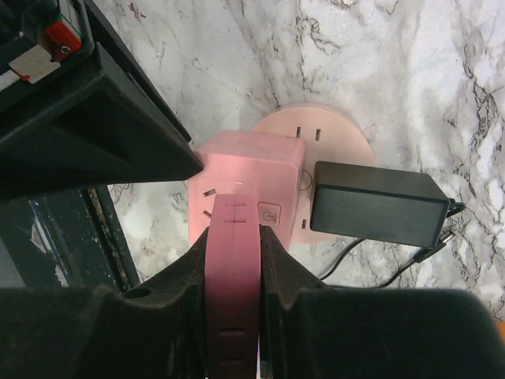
**If the pink plastic cube socket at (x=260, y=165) tows the black adapter behind it, which way is the pair heading in the image, left or right?**
left

**Should a planner that only sees the left half of the picture be able to grasp the black adapter?**
no

